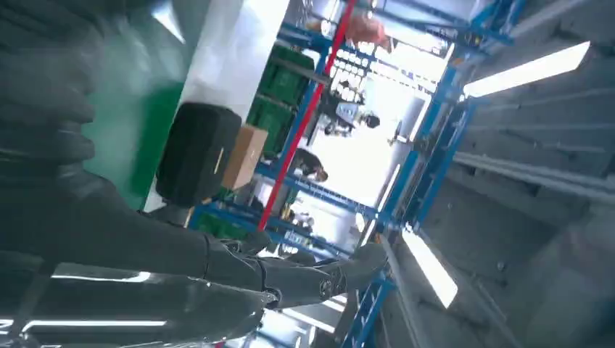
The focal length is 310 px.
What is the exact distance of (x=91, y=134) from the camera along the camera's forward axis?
0.475 meters

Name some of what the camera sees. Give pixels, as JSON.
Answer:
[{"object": "black case", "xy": [196, 154]}, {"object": "cardboard box", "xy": [244, 156]}]
